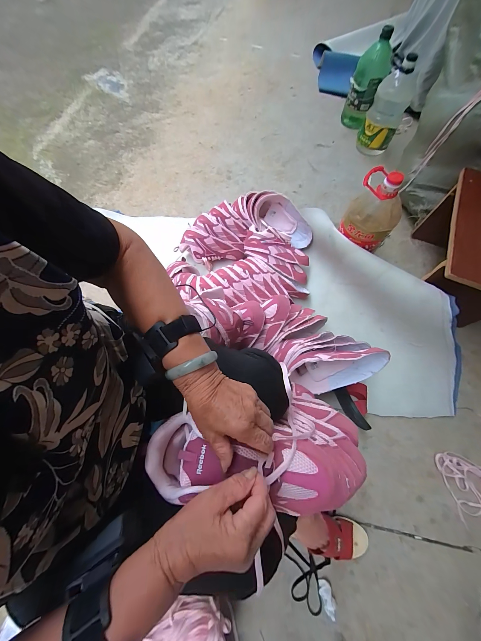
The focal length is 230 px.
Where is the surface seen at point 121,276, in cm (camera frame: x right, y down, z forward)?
(-13.3, -4.9, 25.8)

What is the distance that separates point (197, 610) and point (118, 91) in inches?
89.57

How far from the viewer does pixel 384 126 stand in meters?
1.065

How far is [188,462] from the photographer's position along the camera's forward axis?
0.297m

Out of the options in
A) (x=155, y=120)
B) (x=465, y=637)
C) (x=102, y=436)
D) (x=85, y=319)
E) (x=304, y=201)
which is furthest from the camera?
(x=155, y=120)

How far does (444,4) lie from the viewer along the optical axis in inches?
43.96

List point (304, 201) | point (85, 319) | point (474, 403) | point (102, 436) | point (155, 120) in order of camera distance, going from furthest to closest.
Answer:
point (155, 120) → point (304, 201) → point (474, 403) → point (102, 436) → point (85, 319)

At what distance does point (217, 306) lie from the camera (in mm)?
548

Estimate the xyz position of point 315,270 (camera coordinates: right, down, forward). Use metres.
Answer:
(0.292, -0.195, 0.901)

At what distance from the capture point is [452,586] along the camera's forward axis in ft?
1.896

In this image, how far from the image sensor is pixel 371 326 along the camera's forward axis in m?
0.823

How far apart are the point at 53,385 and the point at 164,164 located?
4.279 ft

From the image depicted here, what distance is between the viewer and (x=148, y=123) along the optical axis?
4.261ft

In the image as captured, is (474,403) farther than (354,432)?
Yes

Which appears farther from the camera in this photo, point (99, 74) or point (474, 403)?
point (99, 74)

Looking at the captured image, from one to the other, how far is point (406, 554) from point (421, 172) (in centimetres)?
123.8

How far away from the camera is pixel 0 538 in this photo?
0.543 ft

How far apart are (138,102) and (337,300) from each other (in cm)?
162.2

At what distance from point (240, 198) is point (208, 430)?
34.13 inches

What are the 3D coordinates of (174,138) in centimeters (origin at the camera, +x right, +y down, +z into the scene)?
(-36.1, -99.3, 125.9)

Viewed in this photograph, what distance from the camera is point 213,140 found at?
4.004 feet

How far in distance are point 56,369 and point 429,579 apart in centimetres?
96.3

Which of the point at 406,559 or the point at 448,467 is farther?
the point at 448,467
